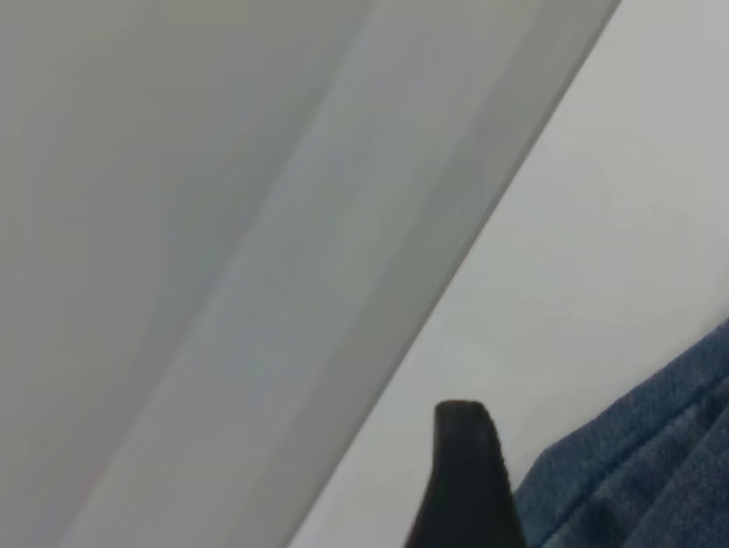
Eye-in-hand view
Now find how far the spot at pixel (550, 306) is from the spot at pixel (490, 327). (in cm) About 1.8 cm, straight-line.
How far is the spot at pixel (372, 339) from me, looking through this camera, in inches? The camera is 10.4 in from the spot at pixel (372, 339).
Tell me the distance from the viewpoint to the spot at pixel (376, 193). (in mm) Looks like 280 mm.
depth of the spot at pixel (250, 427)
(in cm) Roughly 26.9 cm from the viewpoint.
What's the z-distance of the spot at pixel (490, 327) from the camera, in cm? I'd say 23.8 cm.
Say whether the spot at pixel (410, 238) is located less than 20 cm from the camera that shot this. No.
